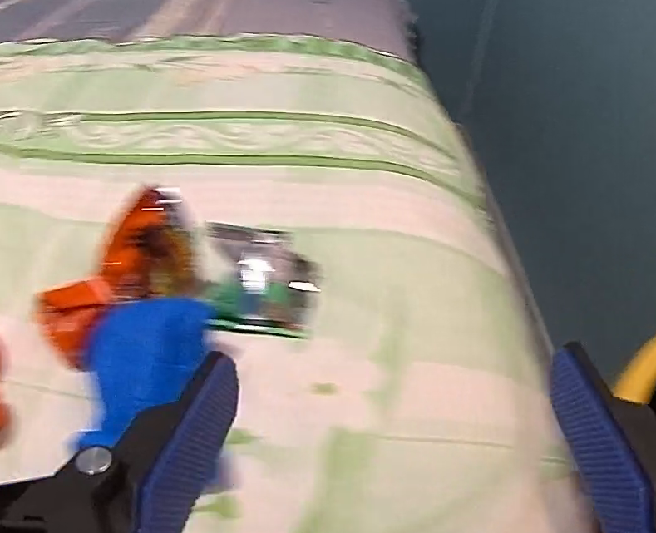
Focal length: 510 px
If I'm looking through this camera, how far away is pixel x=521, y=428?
28.2 centimeters.
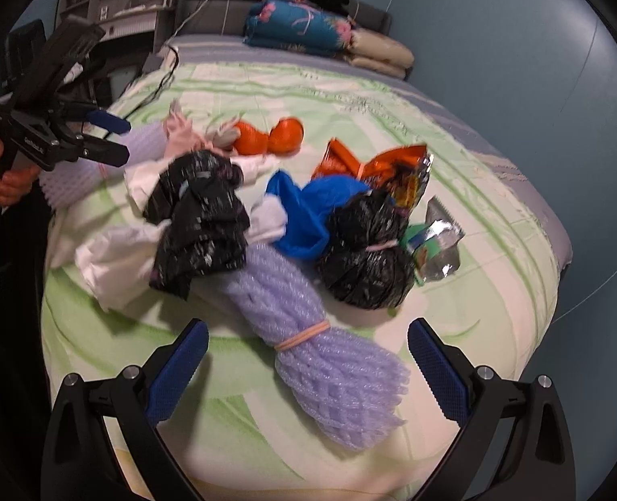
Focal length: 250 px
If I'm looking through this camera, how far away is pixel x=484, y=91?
105.6 centimeters.
